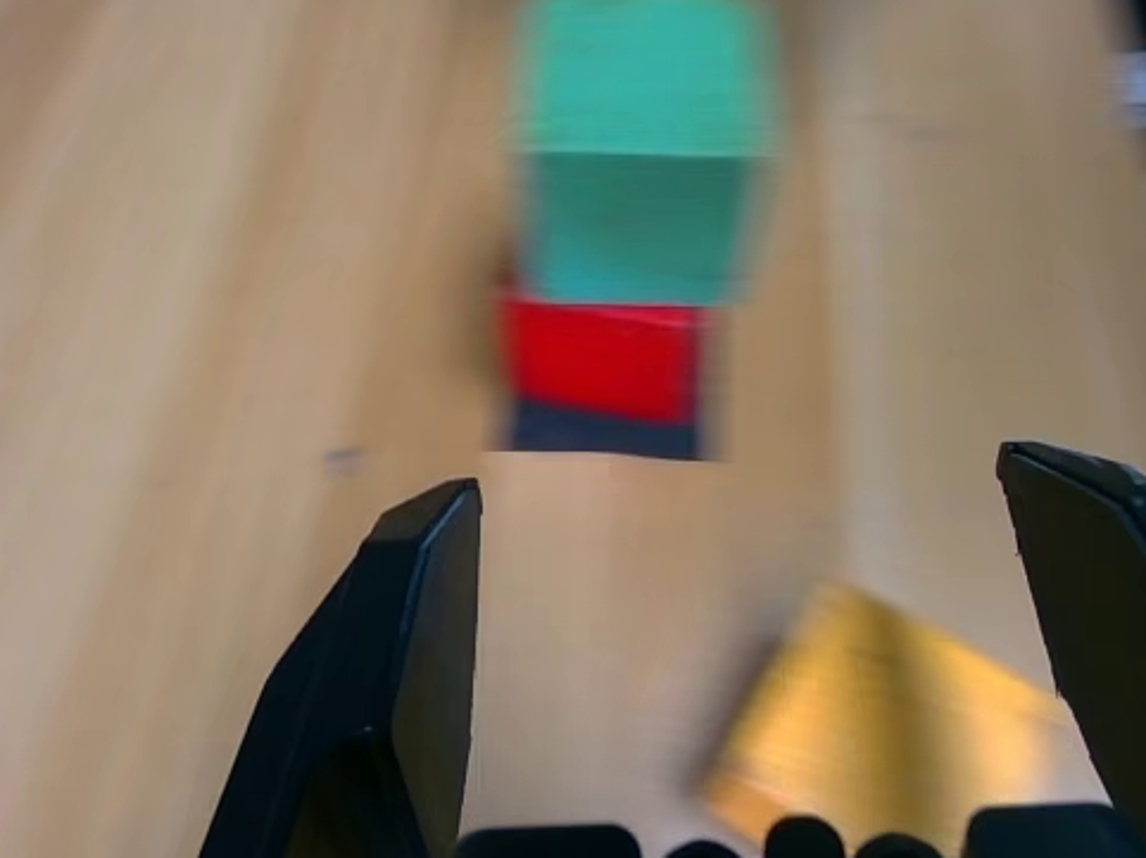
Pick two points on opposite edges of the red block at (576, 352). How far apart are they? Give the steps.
Actual size ≈ 4.0 cm
Edge pixels: (508, 344), (697, 367)
Size in pixels = √((697 - 508)² + (367 - 344)²) = 190 px
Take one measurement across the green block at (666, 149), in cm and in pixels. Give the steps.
Actual size ≈ 4.1 cm
Edge pixels: (517, 149), (773, 149)
Size in pixels = 773 - 517 = 256 px
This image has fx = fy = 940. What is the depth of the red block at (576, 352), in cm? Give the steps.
Distance from the camera = focal length × actual size / size in pixels = 940 × 4.0 / 190 = 19.8 cm
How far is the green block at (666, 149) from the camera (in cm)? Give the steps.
Distance from the camera = focal length × actual size / size in pixels = 940 × 4.1 / 256 = 15.1 cm
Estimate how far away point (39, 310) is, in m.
0.222
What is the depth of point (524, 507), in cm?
20.4
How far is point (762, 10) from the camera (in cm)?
28.1
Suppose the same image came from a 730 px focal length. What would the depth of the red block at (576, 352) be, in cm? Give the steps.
Distance from the camera = focal length × actual size / size in pixels = 730 × 4.0 / 190 = 15.4 cm
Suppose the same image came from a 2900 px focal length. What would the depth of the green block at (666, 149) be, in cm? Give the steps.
Distance from the camera = focal length × actual size / size in pixels = 2900 × 4.1 / 256 = 46.4 cm
